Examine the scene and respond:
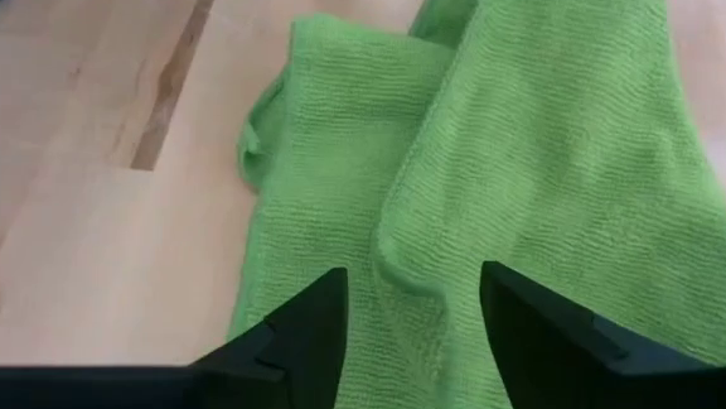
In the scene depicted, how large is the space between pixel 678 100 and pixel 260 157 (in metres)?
0.158

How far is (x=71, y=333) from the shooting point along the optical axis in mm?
133

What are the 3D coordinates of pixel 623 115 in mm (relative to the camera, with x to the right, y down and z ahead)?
(93, -32, 142)

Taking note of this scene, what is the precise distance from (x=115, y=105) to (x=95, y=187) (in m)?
0.037

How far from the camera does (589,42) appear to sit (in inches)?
5.58

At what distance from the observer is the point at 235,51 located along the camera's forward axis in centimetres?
18.5

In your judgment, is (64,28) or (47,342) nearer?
(47,342)

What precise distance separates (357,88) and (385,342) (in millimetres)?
95

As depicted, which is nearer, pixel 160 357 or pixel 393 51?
pixel 160 357

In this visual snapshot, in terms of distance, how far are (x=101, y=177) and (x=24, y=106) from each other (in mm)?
47

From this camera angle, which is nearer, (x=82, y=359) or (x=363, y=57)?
(x=82, y=359)

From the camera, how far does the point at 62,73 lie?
0.174m

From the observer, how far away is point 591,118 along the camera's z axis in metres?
0.142

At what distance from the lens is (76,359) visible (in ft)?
0.428

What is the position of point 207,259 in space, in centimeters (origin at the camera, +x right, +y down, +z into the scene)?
(-5.5, 1.9, 14.6)

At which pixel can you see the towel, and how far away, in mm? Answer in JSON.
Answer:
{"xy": [538, 173], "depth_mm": 145}

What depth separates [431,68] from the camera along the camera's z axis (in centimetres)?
16.1

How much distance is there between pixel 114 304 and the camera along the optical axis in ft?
0.452
